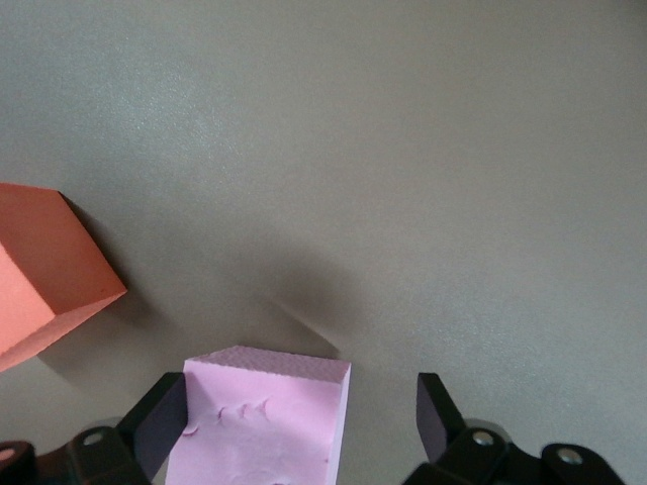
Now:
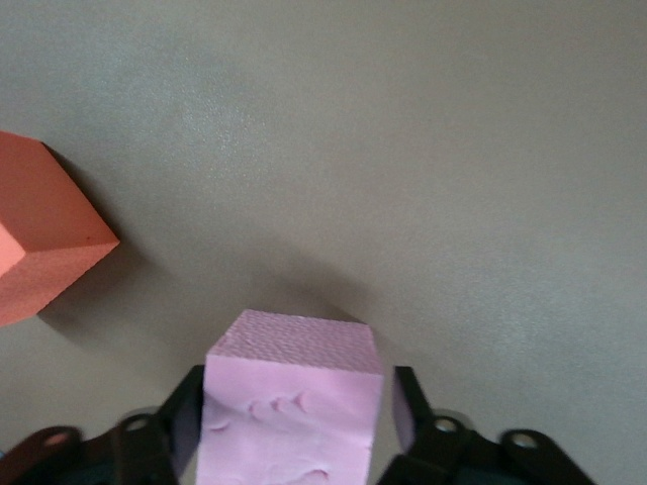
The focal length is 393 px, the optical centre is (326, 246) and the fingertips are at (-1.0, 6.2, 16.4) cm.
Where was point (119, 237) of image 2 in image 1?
[127, 286]
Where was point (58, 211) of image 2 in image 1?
[76, 266]
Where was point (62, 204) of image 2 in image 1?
[79, 258]
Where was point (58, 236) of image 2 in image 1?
[78, 294]
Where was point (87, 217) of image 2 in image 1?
[100, 269]
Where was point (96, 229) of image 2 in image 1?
[108, 281]
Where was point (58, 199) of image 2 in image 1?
[75, 253]
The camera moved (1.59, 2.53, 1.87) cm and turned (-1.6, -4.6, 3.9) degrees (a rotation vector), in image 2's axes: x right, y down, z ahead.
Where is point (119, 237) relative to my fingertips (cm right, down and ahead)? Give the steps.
Match in image 1: (127, 286)
Lens distortion: small
With the camera's turn undone = (127, 286) rotated by (1.6, 4.6, -3.9) degrees = (168, 286)
Disparity in x = 168 − 119 = 49 px
Pixels from centre = 168 − 326 = -158 px
Depth = (focal length × move right − pixels from centre × move ahead) ÷ disparity = (393 × 1.59 − (-158) × 1.87) ÷ 49 = (624.87 − (-295.46)) ÷ 49 = 920.33 ÷ 49 = 18.8 cm
Right of the camera = (x − centre x) × depth ÷ focal length = (119 − 326) × 18.8 ÷ 393 = -9.9 cm
Down from the camera = (y − centre y) × depth ÷ focal length = (237 − 246) × 18.8 ÷ 393 = -0.4 cm
Offset = (right, down, depth) − fingertips = (-9.9, -0.4, 18.8) − (-1.0, 6.2, 16.4) = (-8.9, -6.6, 2.4) cm
Would the fingertips close on that exact spot? no
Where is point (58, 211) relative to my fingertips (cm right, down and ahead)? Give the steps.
Match in image 1: (76, 266)
Lens distortion: small
With the camera's turn undone = (76, 266) rotated by (1.6, 4.6, -3.9) degrees = (120, 269)
Disparity in x = 120 − 58 = 62 px
Pixels from centre = 120 − 326 = -206 px
Depth = (focal length × move right − pixels from centre × move ahead) ÷ disparity = (393 × 1.59 − (-206) × 1.87) ÷ 62 = (624.87 − (-385.22)) ÷ 62 = 1010.09 ÷ 62 = 16.3 cm
Right of the camera ≈ -11.3 cm
Down from the camera ≈ -1.5 cm
Offset = (right, down, depth) − fingertips = (-11.3, -1.5, 16.3) − (-1.0, 6.2, 16.4) = (-10.3, -7.7, -0.1) cm
Would the fingertips close on that exact spot? no
